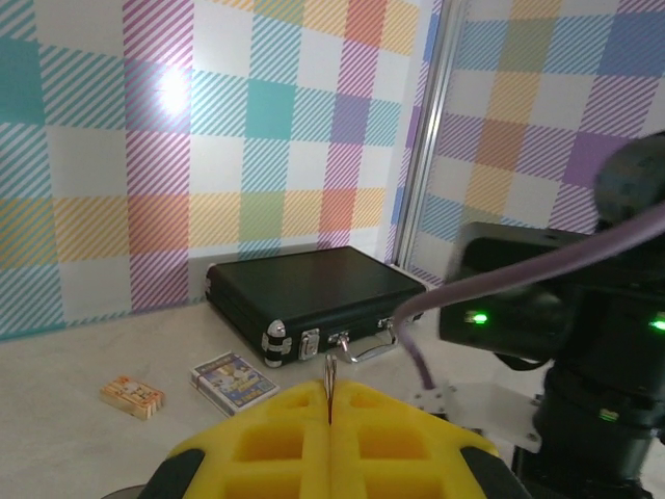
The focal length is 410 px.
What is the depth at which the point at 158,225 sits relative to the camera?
598 millimetres

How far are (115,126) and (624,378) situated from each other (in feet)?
1.882

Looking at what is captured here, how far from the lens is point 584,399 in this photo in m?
0.212

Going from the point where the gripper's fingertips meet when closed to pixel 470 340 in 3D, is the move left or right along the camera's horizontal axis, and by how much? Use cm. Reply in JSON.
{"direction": "right", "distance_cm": 7.4}

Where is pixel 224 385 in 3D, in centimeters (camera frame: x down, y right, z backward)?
(14.6, -11.0, -44.2)

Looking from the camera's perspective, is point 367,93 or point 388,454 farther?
point 367,93

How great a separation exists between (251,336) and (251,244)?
229 mm

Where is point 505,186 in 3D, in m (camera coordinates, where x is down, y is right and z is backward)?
(-0.124, 0.347, -0.787)

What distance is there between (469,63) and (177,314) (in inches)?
28.41

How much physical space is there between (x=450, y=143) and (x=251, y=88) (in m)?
0.452

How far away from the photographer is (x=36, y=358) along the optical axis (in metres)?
0.470

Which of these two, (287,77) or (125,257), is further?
(287,77)

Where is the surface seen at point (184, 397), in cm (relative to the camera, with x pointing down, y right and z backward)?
(16.0, -15.5, -44.2)

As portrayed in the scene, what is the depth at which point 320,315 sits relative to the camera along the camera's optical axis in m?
0.524

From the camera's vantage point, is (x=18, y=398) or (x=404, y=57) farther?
(x=404, y=57)

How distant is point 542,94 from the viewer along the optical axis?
71.6cm

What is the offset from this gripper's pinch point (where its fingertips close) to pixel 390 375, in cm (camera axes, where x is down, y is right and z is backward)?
(12.7, 8.2, -43.8)

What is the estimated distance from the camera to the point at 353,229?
0.871 metres

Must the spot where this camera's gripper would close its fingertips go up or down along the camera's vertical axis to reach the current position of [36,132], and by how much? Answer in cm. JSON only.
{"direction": "up", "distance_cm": 17.4}

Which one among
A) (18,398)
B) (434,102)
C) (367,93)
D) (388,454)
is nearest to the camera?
(388,454)

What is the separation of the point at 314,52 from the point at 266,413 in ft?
2.265

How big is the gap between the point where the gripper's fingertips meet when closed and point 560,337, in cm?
15.8

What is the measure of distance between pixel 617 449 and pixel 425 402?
0.357 ft

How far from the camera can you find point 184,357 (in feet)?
1.664

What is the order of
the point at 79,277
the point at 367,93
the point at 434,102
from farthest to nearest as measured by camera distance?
the point at 434,102 > the point at 367,93 > the point at 79,277

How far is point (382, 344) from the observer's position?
1.946 ft

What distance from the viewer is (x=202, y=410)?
0.427 metres
